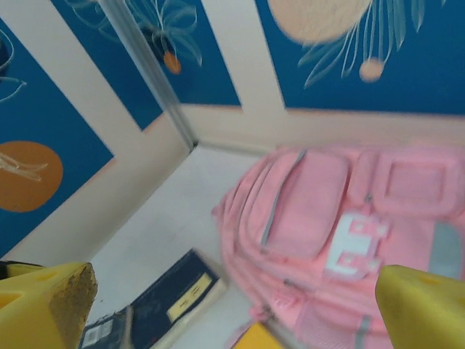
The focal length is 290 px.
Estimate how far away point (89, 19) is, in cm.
67.9
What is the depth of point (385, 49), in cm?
43.9
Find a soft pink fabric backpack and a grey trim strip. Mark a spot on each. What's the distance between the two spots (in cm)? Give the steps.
Soft pink fabric backpack: at (312, 222), depth ≈ 47.1 cm
Grey trim strip: at (118, 14), depth ≈ 71.1 cm
Gap across the image ≈ 63.7 cm
Depth gap = 71.1 - 47.1 = 24.0 cm
Distance = √(gap across the image² + depth gap²) = √(63.7² + 24.0²) = 68.1 cm
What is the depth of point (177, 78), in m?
0.800
